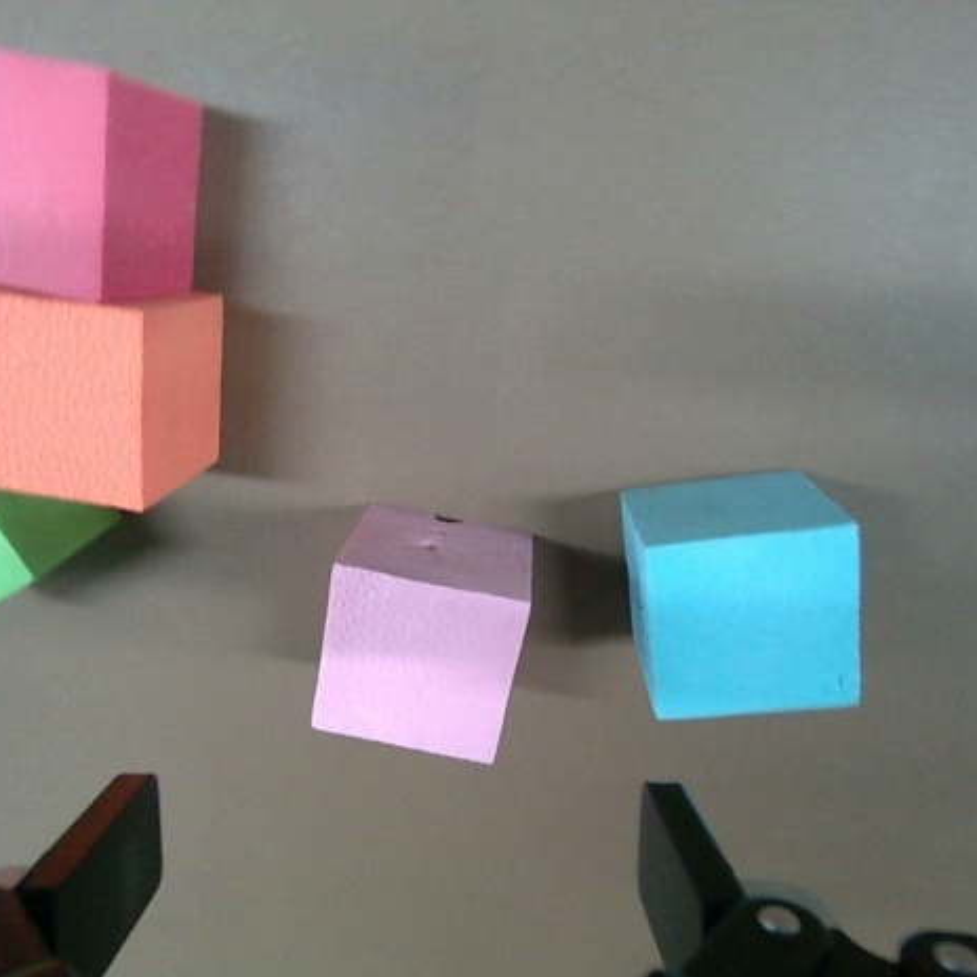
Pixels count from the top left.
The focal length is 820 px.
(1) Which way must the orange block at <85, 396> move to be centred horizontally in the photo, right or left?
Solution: right
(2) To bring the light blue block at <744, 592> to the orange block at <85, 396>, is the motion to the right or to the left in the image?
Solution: left
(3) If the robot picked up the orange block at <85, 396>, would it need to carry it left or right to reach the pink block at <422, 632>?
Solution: right
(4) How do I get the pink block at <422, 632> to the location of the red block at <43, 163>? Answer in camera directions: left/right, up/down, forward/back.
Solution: 0.101 meters left, 0.130 meters up, 0.030 meters back
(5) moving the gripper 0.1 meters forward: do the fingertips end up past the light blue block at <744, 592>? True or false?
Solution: true
